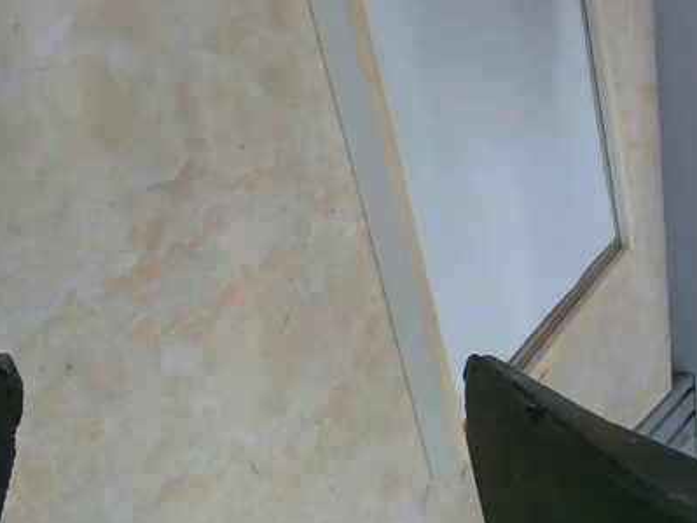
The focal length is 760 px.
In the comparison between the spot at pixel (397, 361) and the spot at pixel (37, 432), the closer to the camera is the spot at pixel (37, 432).
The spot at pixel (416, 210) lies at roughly 45.7 centimetres from the camera.
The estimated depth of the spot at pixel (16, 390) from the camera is 14.0 centimetres.
